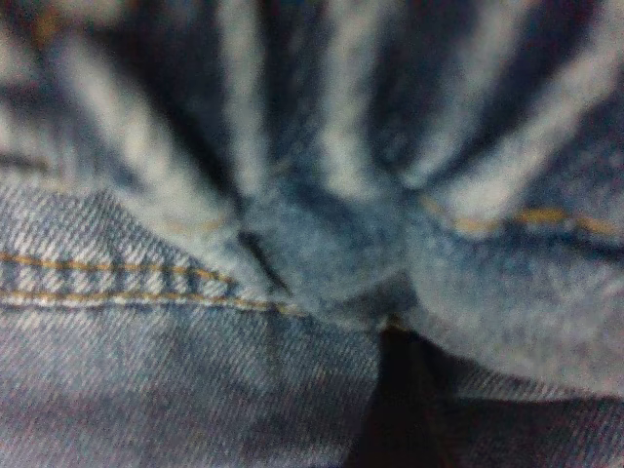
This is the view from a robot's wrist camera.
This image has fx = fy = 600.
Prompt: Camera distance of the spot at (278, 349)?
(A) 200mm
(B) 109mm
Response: (B)

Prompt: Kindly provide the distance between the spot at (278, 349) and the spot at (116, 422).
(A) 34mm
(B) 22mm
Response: (A)

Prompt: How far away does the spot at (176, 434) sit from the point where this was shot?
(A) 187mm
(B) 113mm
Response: (B)

